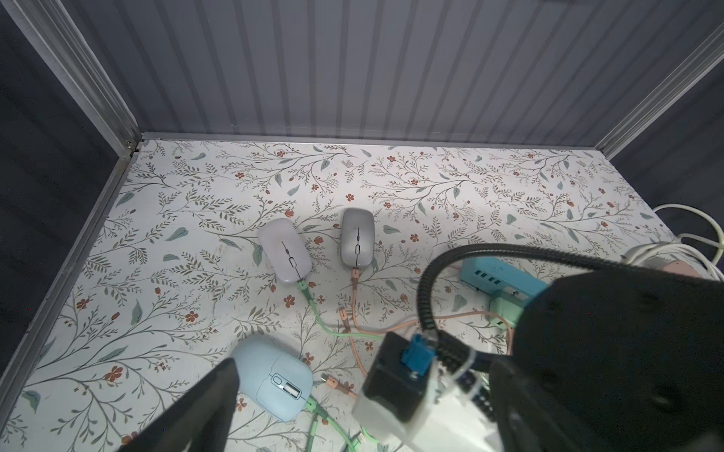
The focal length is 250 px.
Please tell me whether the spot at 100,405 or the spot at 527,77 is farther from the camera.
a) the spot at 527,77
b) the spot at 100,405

a)

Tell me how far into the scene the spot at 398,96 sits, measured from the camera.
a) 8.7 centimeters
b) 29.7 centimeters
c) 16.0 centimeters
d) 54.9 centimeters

d)

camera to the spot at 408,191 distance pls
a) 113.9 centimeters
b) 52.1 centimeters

b)

